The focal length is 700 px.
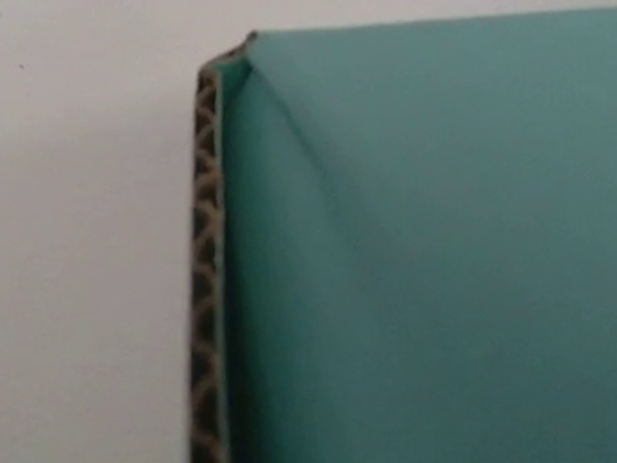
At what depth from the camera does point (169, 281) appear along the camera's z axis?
5.67 inches

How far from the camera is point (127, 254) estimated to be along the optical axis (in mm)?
145

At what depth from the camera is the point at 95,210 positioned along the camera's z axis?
0.149 m

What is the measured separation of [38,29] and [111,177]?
0.050 metres

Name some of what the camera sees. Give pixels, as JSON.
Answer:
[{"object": "paper box", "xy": [492, 338]}]

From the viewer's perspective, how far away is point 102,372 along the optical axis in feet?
0.429

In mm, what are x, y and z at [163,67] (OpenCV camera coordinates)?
(-36, -41, 175)

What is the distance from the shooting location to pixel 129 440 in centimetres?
12.5

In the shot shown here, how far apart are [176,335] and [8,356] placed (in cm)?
3.3

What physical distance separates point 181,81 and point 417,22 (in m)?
0.070

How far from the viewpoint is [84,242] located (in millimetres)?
144

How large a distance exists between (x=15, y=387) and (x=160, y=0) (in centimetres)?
11.1

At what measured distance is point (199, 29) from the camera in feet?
0.604

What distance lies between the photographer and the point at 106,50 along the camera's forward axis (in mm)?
174

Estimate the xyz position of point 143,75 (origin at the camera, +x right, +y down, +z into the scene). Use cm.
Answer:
(-4.1, -3.9, 17.2)
